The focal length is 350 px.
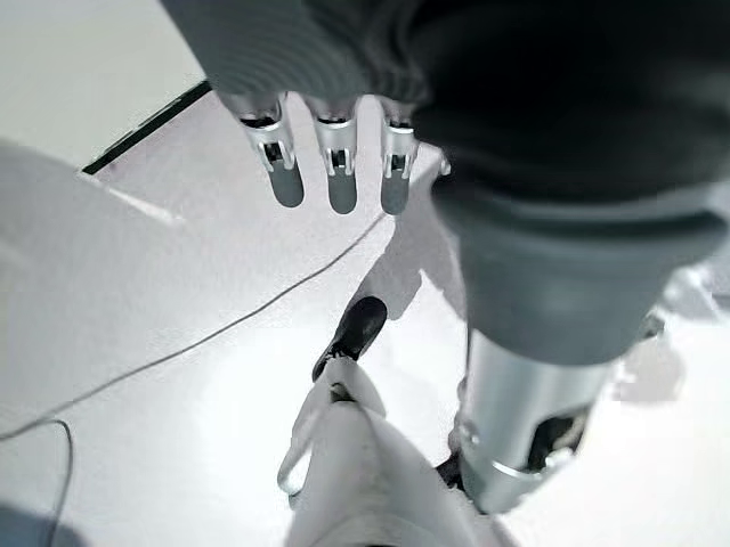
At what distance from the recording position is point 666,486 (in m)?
0.681

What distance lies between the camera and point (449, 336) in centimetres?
66.5

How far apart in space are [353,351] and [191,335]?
0.294 m

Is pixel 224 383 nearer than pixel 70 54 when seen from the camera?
No

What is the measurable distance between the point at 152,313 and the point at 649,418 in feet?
3.128

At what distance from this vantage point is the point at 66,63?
1.494ft

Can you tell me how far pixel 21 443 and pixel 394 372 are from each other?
0.679 m

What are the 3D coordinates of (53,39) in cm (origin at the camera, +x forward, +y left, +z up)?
(41.9, 36.5, 31.3)

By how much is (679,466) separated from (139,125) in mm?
1194

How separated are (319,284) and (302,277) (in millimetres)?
34

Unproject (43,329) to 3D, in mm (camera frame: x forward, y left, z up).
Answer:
(619, 552, -51)

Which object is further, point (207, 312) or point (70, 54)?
point (207, 312)

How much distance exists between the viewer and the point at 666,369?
0.676 metres

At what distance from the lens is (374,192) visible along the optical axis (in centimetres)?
65.3

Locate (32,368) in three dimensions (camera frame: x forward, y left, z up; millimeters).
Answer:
(618, 571, -119)

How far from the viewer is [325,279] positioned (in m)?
0.649

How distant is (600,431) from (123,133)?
40.66 inches

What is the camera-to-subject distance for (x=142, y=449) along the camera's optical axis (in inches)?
24.72

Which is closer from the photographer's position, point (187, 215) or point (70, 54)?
point (70, 54)

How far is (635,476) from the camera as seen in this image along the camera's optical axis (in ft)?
2.224

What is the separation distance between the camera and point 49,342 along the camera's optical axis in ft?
2.033
